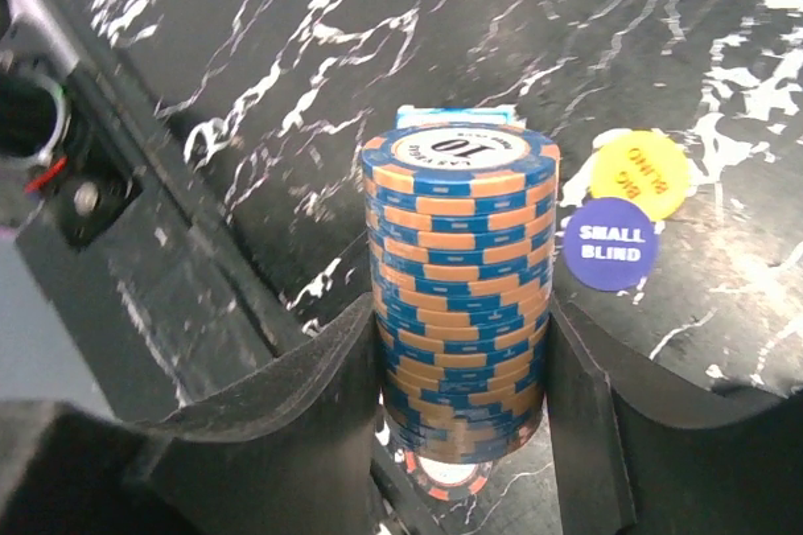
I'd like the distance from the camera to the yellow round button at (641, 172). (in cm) I'd estimate 29.2 cm.
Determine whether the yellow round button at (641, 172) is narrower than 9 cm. Yep
